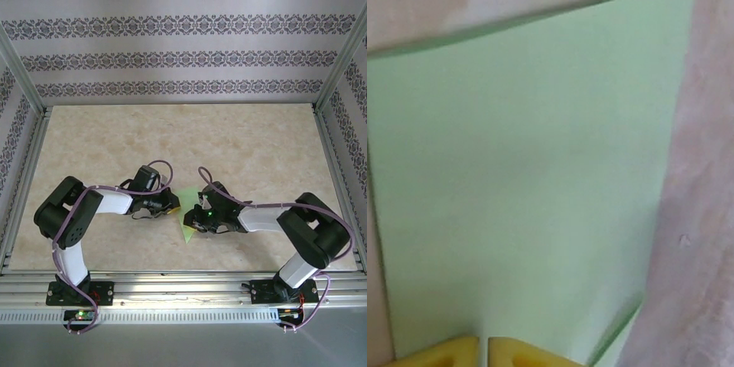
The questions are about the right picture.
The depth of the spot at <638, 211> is 14 cm.
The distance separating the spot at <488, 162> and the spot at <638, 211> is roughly 7 cm.
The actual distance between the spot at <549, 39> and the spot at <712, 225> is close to 16 cm.
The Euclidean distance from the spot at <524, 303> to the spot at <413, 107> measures 6 cm.
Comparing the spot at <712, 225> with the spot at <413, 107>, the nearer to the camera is the spot at <413, 107>.
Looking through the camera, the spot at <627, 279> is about 15 cm away.
